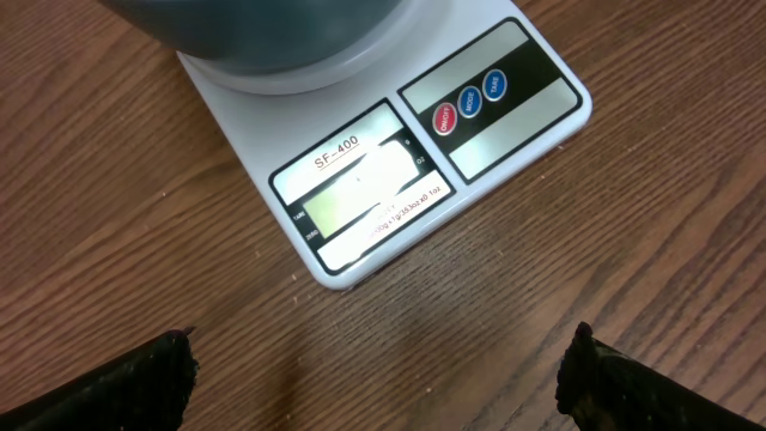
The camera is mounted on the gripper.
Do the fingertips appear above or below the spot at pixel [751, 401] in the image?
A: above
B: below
A
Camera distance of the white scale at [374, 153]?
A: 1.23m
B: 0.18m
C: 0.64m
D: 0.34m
B
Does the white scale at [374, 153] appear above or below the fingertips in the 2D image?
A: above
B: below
A
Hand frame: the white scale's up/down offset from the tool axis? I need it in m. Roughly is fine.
up 0.02m
